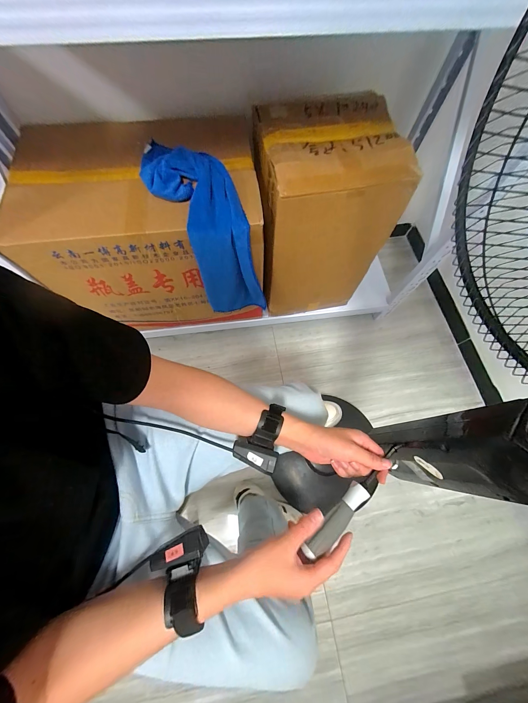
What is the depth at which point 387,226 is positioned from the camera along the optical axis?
2.077ft

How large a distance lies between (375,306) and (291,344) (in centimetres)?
38.0

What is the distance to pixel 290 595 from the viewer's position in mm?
305

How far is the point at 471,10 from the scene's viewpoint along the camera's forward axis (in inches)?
12.41

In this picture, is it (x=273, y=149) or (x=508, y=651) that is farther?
(x=508, y=651)

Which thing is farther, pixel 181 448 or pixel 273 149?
pixel 273 149

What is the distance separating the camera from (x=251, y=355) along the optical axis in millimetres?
1120

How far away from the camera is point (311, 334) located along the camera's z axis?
1151 mm

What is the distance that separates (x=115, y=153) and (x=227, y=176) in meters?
0.390

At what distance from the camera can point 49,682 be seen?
24.5cm

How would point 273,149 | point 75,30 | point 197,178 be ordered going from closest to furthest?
point 75,30 < point 273,149 < point 197,178

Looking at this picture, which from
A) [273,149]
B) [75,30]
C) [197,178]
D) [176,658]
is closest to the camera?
[75,30]

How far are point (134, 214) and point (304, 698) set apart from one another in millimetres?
1370

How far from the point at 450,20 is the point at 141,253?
624 millimetres

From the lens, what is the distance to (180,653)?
14.43 inches

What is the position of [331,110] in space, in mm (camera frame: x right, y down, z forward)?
(154, -550, 581)

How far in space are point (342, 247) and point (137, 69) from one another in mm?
655

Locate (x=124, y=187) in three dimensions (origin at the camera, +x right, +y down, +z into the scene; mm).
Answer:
(-332, -392, 609)

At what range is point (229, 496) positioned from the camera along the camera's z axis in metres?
0.906

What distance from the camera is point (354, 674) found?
29.58 inches

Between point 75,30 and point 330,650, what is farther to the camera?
point 330,650

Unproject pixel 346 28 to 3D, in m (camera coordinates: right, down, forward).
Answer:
(0.100, -0.392, 0.310)

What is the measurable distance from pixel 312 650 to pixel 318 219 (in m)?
0.793
